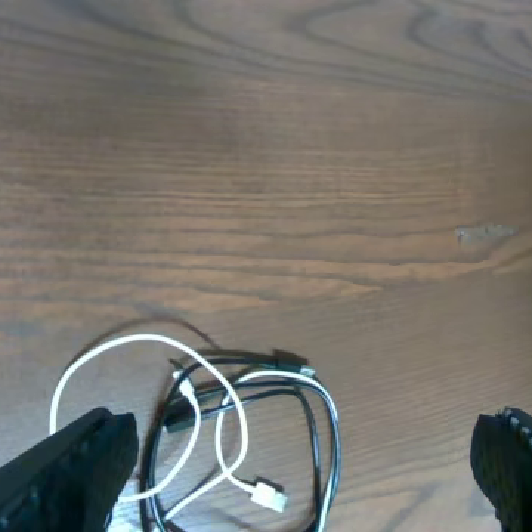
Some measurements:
**Say whether the arm needs to shift left or right to align with the plug at <268, 495>.**
Left

**how far is the plug at <268, 495> in front of gripper along the direction its pointing**
Approx. 17.6 cm

